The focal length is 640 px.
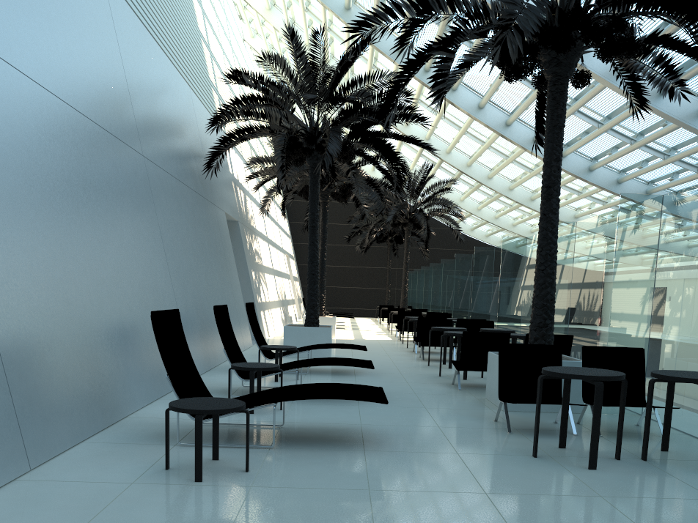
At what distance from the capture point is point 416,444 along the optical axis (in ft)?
18.7

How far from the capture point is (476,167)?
26.2m

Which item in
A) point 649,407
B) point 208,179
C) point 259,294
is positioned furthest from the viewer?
point 259,294

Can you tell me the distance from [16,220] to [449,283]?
58.0 ft

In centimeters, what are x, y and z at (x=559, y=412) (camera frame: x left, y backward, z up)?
(-233, -684, -165)

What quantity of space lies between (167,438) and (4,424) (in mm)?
1086

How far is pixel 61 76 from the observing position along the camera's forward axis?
281 inches

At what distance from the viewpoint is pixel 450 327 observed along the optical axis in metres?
12.9

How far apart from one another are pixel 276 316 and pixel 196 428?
59.3ft

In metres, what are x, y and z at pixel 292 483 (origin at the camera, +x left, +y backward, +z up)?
(0.40, -4.36, -1.56)

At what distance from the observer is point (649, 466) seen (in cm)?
513

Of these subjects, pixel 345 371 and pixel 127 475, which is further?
pixel 345 371

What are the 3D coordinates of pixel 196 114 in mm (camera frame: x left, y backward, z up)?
(3335, -14936, 3152)

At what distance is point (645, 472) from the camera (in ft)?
16.3

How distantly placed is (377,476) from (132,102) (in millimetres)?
7183

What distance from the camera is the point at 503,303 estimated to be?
13.3m

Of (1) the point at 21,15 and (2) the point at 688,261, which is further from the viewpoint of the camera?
(2) the point at 688,261

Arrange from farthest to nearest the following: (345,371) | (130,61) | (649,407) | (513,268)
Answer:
(513,268) → (345,371) → (130,61) → (649,407)

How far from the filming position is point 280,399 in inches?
214

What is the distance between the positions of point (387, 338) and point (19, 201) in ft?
51.9

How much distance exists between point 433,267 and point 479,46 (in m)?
15.6

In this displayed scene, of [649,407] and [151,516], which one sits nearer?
[151,516]

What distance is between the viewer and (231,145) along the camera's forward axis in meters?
13.6
